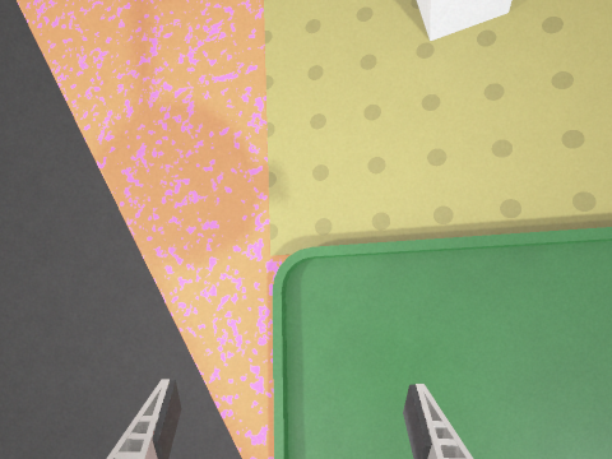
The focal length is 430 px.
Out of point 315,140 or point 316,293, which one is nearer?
point 316,293

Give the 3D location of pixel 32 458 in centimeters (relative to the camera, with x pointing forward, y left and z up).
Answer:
(118.2, 76.8, -64.1)

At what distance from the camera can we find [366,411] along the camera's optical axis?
10.58 inches

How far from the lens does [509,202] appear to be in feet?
0.895

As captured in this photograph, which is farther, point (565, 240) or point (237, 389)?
point (237, 389)

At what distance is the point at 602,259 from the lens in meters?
0.252

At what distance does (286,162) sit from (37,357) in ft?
4.190

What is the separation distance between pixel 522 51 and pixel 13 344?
149.3 centimetres

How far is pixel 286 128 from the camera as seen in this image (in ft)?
1.057

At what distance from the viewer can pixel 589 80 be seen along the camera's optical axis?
0.274m

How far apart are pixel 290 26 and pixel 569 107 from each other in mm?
204

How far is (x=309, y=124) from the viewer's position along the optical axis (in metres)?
0.318

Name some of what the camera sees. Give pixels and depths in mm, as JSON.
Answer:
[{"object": "tray", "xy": [491, 344], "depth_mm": 258}]

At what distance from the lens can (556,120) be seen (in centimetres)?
27.5

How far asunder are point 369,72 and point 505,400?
0.230 meters

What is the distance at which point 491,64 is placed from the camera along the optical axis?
29.1 centimetres

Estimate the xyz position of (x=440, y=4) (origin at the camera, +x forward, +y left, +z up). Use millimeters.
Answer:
(271, -82, 139)
